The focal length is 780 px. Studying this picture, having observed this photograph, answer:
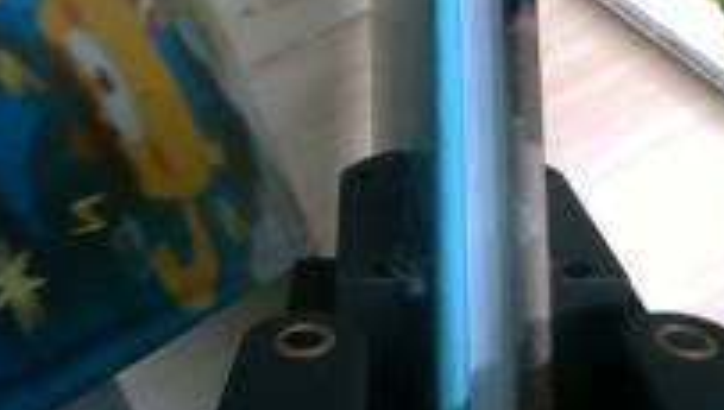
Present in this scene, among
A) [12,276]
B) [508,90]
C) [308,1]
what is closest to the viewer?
[508,90]

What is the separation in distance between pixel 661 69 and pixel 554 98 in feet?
0.206

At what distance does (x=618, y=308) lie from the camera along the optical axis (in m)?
0.082

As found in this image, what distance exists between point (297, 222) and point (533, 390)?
26.2 cm

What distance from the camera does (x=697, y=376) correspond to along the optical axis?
0.223 feet

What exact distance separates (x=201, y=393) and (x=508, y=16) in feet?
0.904

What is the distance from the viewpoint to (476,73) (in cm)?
7.9

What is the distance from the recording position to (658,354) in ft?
0.234

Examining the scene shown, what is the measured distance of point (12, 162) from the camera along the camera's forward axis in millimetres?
158

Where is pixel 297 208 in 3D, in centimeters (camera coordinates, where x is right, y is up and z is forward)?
(-2.8, -0.1, 33.9)

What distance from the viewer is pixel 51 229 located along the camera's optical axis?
0.529 ft

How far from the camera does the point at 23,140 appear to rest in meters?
0.163

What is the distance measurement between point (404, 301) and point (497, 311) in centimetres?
1.1

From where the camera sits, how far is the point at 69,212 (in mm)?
167

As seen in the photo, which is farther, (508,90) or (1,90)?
(1,90)

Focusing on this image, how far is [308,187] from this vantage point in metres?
0.342

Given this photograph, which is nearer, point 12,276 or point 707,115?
point 12,276

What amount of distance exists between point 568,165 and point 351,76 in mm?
113

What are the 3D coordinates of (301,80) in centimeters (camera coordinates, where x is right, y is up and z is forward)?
(-2.7, 5.6, 34.6)

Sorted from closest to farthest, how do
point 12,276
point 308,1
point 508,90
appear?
point 508,90 → point 12,276 → point 308,1

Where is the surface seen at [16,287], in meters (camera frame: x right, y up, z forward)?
(-0.065, -0.015, 0.149)
